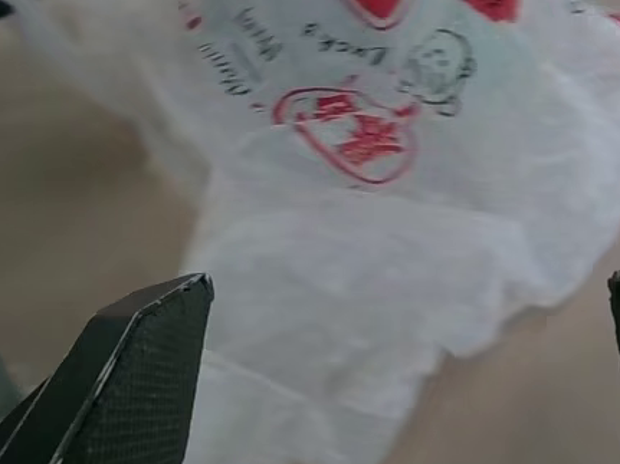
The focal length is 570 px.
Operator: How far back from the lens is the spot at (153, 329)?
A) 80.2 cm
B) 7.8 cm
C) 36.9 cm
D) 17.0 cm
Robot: B
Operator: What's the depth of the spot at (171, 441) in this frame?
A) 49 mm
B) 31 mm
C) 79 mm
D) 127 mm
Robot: C
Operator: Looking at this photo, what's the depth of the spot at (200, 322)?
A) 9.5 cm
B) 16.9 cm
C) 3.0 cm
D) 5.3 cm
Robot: A
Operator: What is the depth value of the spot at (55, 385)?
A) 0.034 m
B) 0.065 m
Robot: B
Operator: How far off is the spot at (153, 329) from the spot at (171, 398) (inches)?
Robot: 0.4 in
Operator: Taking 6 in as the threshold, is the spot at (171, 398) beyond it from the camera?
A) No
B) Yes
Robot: A
